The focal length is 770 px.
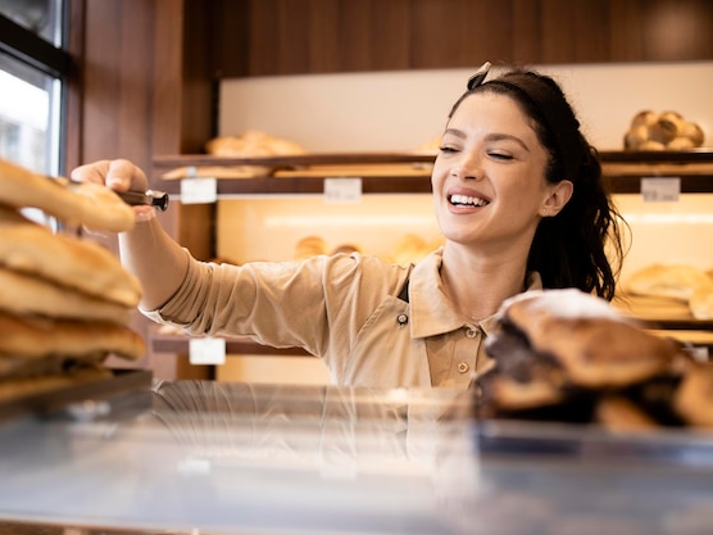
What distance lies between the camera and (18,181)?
2.15 feet

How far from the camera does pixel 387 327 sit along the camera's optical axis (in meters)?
1.82

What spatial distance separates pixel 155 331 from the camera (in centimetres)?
314

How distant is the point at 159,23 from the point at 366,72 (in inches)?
37.0

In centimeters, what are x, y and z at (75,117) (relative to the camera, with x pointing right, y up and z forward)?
(-126, 67, 344)

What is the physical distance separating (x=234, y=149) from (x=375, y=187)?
0.76 metres

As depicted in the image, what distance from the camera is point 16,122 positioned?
3197 millimetres

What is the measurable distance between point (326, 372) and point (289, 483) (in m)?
2.94

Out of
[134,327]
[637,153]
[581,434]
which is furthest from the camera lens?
[134,327]

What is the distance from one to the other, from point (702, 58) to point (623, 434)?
10.8 ft

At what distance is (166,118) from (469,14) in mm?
1425

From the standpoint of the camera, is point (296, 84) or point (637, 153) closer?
point (637, 153)

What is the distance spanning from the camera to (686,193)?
107 inches

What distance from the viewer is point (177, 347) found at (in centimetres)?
301

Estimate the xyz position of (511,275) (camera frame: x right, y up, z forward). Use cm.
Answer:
(37, -2, 184)

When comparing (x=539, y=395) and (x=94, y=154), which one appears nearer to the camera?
(x=539, y=395)

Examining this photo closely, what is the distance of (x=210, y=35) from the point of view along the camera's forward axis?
12.0ft

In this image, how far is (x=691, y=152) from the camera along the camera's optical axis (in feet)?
8.86

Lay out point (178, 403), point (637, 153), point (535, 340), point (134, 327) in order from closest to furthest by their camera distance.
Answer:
1. point (535, 340)
2. point (178, 403)
3. point (637, 153)
4. point (134, 327)

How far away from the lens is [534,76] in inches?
74.6

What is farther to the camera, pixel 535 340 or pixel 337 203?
pixel 337 203

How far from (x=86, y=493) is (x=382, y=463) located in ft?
0.71

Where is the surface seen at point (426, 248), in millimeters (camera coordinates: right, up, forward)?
(286, 79, 3167)
